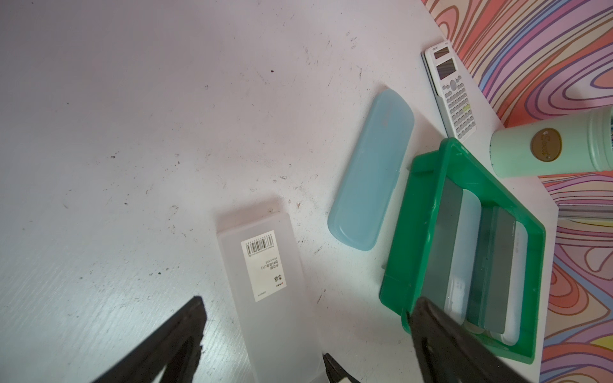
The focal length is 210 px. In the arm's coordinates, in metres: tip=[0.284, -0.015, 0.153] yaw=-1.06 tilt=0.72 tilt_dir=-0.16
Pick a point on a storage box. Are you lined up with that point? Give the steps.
Storage box: at (428, 172)
Where the gripper would land if lowered straight down: (241, 251)
Offset right in the picture ≈ 0.252 m
Offset up in the picture ≈ 0.087 m
Picture right, in the arm's axes = (cos(yaw), sin(yaw)) = (cos(-1.06), sin(-1.06)) = (0.489, -0.872)
Picture up, in the arm's axes = (-sin(yaw), cos(yaw)) = (0.872, 0.489)
Move = offset right × picture right + offset up × picture up = 0.252 × (0.489, -0.872) + 0.087 × (0.872, 0.489) = (0.199, -0.177) m
Goal = tip + move = (0.284, -0.015) + (0.199, -0.177) = (0.483, -0.192) m
Length of the move = √(0.199² + (-0.177)²) = 0.266 m
Lined up (within 0.02 m)? 0.266 ≥ 0.02, so no
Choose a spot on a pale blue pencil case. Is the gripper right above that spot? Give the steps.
Pale blue pencil case: at (372, 172)
Where the gripper would land if lowered straight down: (241, 251)
Offset right in the picture ≈ 0.164 m
Offset up in the picture ≈ 0.084 m
Picture right, in the arm's axes = (cos(yaw), sin(yaw)) = (cos(-1.06), sin(-1.06)) = (0.489, -0.872)
Picture up, in the arm's axes = (-sin(yaw), cos(yaw)) = (0.872, 0.489)
Move = offset right × picture right + offset up × picture up = 0.164 × (0.489, -0.872) + 0.084 × (0.872, 0.489) = (0.153, -0.102) m
Goal = tip + move = (0.284, -0.015) + (0.153, -0.102) = (0.437, -0.117) m
Length of the move = √(0.153² + (-0.102)²) = 0.184 m
Lined up (within 0.02 m)? 0.184 ≥ 0.02, so no
